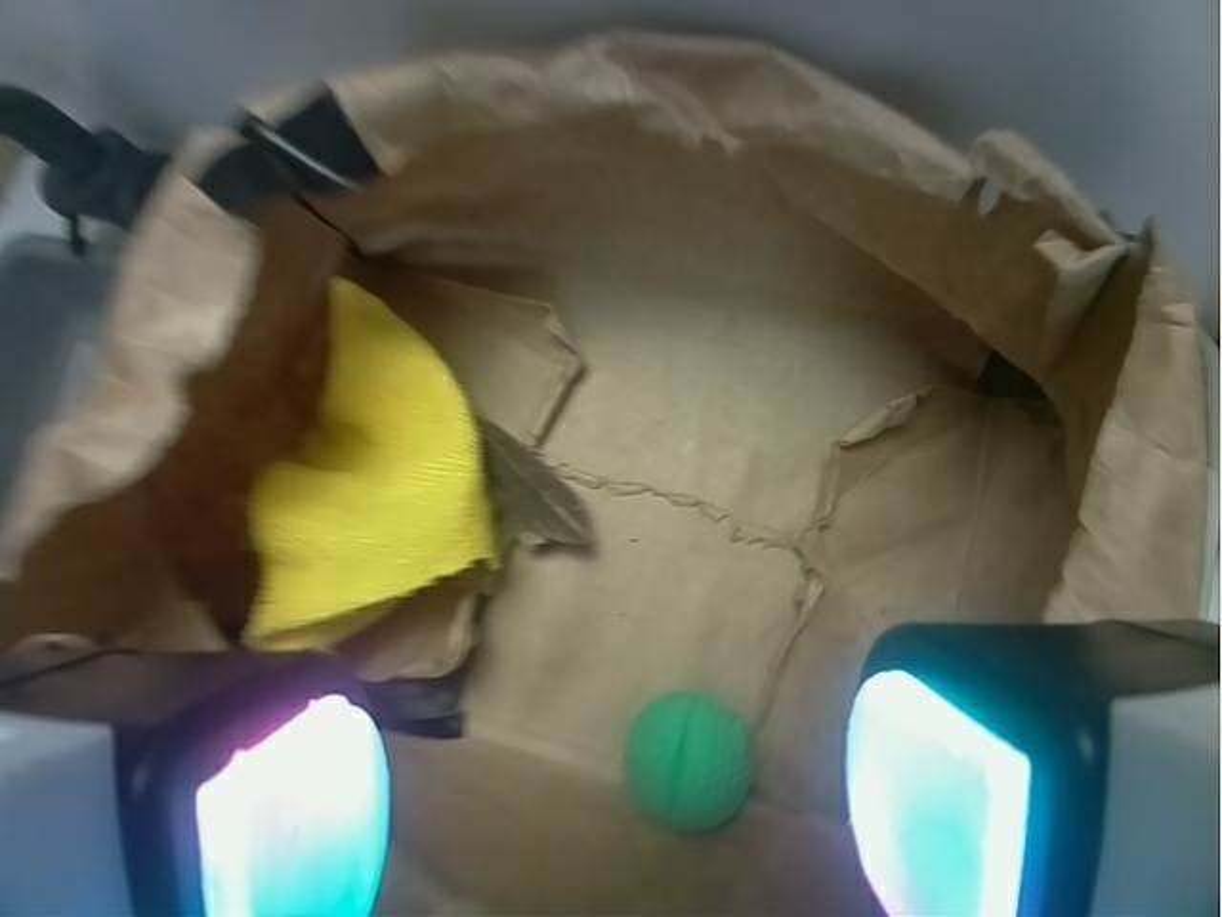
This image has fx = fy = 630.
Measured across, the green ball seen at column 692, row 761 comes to 3.8 centimeters.
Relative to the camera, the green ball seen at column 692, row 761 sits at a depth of 18.0 centimeters.
